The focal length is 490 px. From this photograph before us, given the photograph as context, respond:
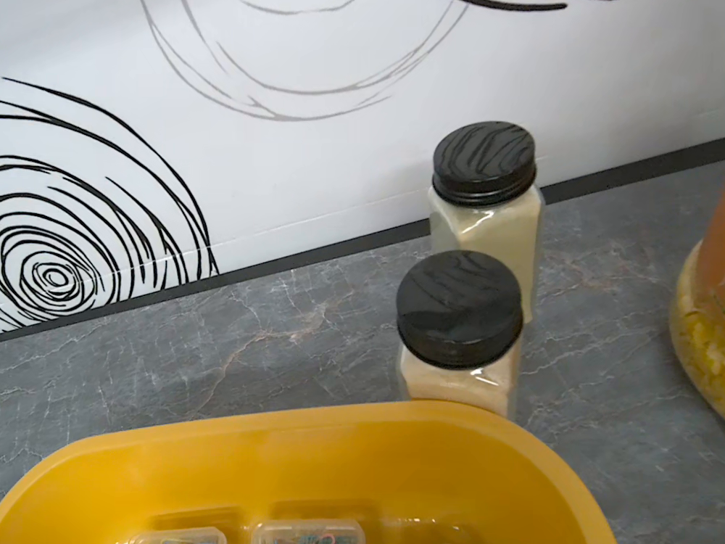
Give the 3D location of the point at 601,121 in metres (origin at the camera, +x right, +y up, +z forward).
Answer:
(0.152, 0.092, 0.371)

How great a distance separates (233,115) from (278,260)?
0.117 m

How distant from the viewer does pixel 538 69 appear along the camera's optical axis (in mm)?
343

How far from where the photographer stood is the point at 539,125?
0.367 m

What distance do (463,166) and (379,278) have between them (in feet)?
0.412

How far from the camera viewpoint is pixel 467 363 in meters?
0.179

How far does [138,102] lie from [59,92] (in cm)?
5.3

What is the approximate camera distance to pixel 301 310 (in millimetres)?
335

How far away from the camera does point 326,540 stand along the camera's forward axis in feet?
0.678

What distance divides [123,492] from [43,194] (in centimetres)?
24.3

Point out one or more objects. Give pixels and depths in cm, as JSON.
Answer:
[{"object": "storage box", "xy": [260, 423], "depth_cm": 20.0}]

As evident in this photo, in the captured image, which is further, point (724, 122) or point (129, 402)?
point (724, 122)

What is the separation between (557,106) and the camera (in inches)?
14.19

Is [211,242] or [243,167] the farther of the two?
[211,242]

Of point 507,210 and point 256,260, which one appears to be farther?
point 256,260

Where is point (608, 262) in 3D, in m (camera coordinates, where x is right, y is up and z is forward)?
(0.137, 0.004, 0.319)

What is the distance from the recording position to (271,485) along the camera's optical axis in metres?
0.214

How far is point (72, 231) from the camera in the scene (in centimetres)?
36.4
